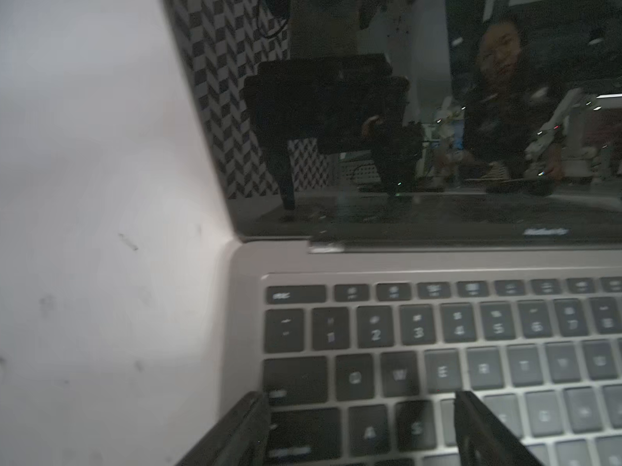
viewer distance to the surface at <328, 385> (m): 0.103
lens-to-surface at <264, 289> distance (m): 0.118
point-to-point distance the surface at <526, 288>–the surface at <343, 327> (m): 0.090
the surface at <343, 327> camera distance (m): 0.110
